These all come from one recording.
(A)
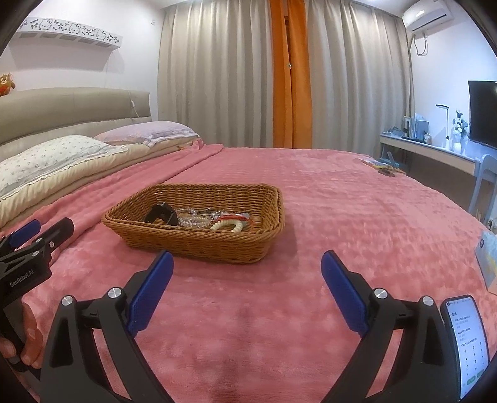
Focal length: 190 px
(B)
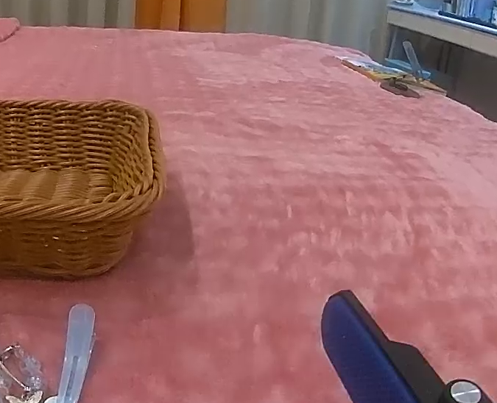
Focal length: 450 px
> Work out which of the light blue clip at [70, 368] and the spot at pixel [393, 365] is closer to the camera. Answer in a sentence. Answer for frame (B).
It looks like the spot at pixel [393, 365] is nearer.
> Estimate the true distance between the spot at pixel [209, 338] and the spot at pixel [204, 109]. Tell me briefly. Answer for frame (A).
Best guess: 220.9 centimeters.
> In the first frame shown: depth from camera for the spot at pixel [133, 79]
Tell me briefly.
About 143.2 centimeters.
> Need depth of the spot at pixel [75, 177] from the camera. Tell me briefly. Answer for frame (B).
Depth: 34.5 centimeters.
